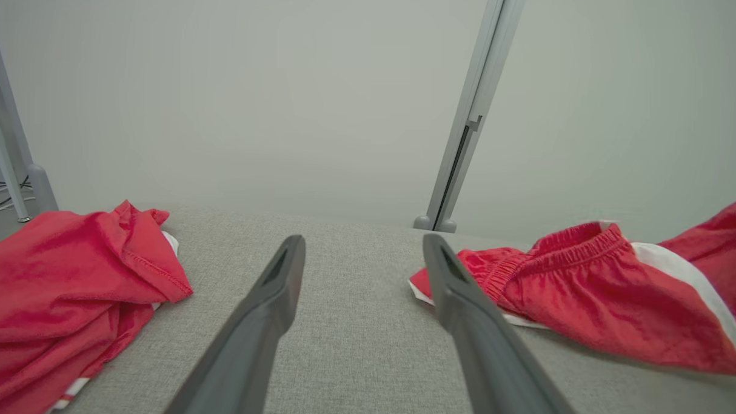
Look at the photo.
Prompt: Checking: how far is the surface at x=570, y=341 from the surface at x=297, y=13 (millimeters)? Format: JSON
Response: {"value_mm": 658}

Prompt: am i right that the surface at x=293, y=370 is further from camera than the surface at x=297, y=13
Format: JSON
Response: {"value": false}

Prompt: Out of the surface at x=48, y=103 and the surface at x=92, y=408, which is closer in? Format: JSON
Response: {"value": "surface at x=92, y=408"}

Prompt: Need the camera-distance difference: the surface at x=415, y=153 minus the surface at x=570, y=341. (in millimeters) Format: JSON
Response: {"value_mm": 435}

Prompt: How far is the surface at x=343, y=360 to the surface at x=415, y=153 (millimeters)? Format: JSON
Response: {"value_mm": 553}

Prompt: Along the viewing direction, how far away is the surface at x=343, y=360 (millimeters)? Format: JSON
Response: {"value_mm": 208}

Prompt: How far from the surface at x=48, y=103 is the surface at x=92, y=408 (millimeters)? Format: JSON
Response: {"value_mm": 760}

